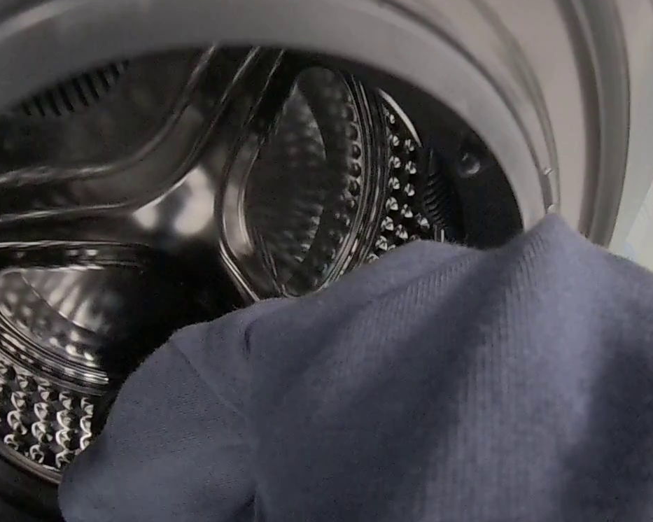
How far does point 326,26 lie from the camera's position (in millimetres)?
71

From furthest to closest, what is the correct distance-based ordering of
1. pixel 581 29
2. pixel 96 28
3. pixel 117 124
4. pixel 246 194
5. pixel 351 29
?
pixel 246 194, pixel 117 124, pixel 581 29, pixel 351 29, pixel 96 28

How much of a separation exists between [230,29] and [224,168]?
303mm

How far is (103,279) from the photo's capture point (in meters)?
0.35

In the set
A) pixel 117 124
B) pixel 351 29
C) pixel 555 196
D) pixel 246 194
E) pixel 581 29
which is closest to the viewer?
pixel 351 29

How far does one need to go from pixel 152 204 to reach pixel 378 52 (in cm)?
31.6

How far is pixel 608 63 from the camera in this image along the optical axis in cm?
12.2

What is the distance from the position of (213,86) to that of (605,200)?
0.33m

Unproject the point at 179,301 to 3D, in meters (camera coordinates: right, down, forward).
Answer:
(-0.166, 0.044, 0.395)

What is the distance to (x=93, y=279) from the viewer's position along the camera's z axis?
13.70 inches

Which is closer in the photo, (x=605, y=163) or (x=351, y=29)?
(x=351, y=29)

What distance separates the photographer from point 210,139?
0.33 meters

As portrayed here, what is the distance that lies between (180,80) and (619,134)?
0.33m

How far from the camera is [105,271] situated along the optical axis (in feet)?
1.15

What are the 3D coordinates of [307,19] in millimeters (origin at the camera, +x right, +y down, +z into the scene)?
(-5, -51, 69)

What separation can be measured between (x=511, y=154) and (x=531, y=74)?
0.03 meters

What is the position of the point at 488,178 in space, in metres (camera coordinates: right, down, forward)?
(0.064, -0.033, 0.135)

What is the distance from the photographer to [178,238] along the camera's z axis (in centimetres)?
36.7

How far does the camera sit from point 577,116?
133 millimetres

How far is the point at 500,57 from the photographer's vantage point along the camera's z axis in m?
0.10

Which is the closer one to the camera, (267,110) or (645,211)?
(645,211)

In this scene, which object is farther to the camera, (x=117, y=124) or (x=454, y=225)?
(x=117, y=124)

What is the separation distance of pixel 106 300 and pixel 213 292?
0.12m
